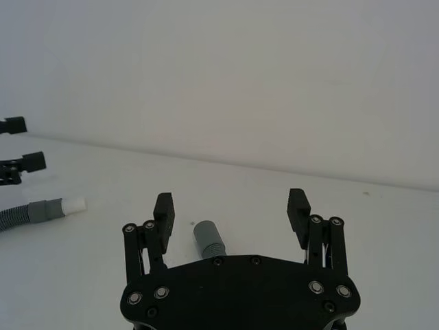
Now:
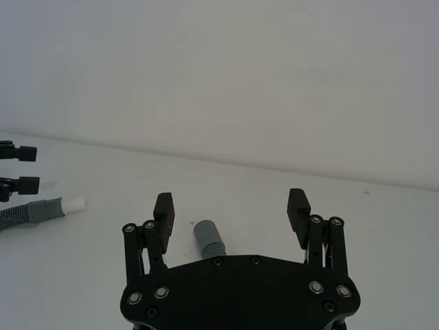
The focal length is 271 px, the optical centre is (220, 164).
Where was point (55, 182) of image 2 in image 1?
[55, 183]
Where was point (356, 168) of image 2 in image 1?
[356, 169]
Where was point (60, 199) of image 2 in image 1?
[60, 199]
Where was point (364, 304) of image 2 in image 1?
[364, 304]
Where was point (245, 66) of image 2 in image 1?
[245, 66]
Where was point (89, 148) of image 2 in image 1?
[89, 148]
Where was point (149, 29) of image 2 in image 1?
[150, 30]
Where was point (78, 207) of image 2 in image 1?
[78, 207]
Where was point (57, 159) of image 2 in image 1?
[58, 159]
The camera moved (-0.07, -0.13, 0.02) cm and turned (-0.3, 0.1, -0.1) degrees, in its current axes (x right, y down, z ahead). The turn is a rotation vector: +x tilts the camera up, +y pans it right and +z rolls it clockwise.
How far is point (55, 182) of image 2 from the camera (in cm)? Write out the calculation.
Same point in image 1: (55, 183)
Lens distortion: small
With the camera's turn undone = (55, 183) rotated by (0.3, -0.1, 0.1) degrees = (54, 181)
Shift in x = 54 - 55 = -1 px, too small to triangulate
Estimated depth ≈ 39.0 cm
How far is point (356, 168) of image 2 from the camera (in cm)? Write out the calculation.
Same point in image 1: (356, 169)
Lens distortion: small
With the camera's turn undone = (356, 169) rotated by (0.3, -0.1, 0.1) degrees = (355, 168)
Shift in x = 355 - 356 = -1 px, too small to triangulate
Estimated depth ≈ 38.4 cm
